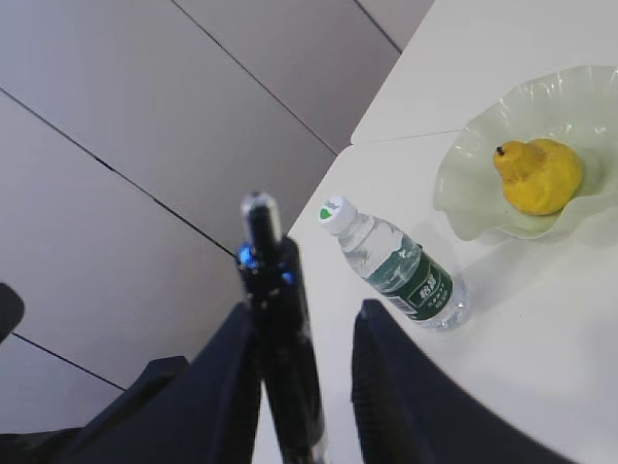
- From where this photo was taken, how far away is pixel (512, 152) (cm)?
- Depth: 46.7 cm.
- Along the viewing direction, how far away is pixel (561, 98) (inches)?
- Roughly 21.3 in from the viewpoint.
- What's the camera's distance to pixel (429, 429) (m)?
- That's 0.071 m.
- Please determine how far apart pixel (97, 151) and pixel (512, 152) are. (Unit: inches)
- I'd say 33.4 in.
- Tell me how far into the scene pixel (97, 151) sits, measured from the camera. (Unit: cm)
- I'd estimate 103.5 cm.
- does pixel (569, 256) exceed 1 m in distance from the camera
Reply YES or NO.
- NO
